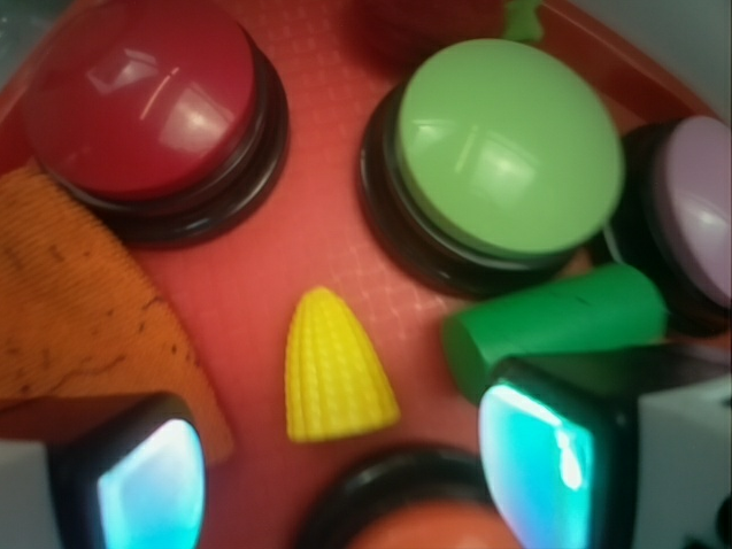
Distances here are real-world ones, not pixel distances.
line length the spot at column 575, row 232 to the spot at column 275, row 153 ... 9.5 cm
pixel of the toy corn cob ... column 334, row 368
